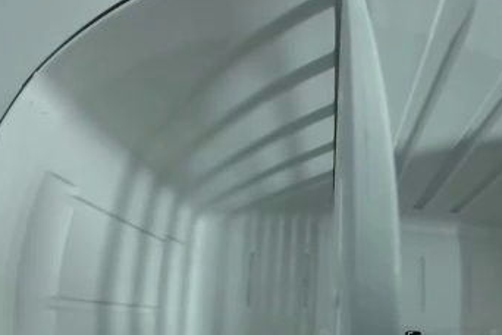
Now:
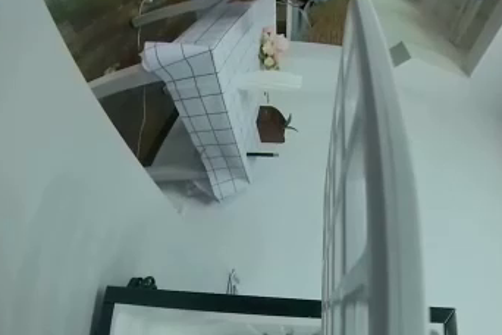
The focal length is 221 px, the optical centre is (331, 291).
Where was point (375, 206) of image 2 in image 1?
moved
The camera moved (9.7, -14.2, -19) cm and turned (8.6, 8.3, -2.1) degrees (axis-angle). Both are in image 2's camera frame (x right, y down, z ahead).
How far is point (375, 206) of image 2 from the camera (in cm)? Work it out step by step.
In image 1: it moved, so can't triangulate
Estimated depth ~ 5.4 cm
